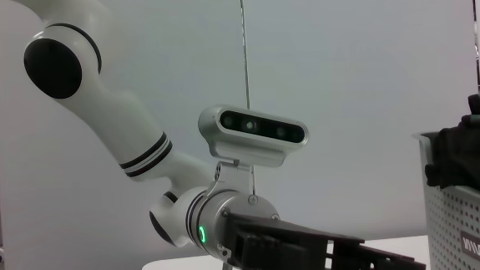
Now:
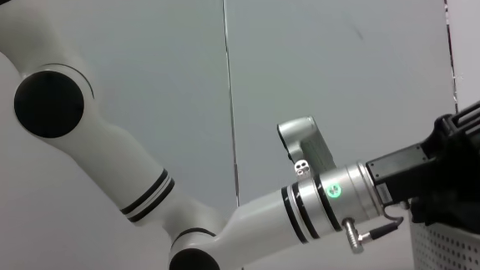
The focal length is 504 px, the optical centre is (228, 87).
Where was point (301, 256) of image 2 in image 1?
[314, 211]
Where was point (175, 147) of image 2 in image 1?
[189, 104]
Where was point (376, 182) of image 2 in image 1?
moved
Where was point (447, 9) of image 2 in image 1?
out of view
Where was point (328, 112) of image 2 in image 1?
[344, 70]
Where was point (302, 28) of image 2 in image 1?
out of view
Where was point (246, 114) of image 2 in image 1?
[261, 71]
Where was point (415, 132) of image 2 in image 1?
[433, 90]
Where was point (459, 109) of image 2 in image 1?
out of view
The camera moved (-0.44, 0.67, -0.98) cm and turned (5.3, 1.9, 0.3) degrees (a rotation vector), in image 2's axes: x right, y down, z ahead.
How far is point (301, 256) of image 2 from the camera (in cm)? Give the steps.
Same point in image 1: (314, 211)
Lens distortion: small
With the camera's turn undone = (314, 211) rotated by (-5.3, -1.9, -0.3) degrees = (300, 261)
Parallax in y = 261 − 256 = 5 px, too small to triangulate
Depth by eye ≈ 82.4 cm
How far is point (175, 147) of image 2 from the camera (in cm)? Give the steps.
Same point in image 1: (189, 104)
Lens distortion: small
With the camera's turn undone = (189, 104) rotated by (-5.3, -1.9, -0.3) degrees = (172, 151)
Parallax in y = 151 − 147 = 4 px, too small to triangulate
Depth by eye ≈ 80.0 cm
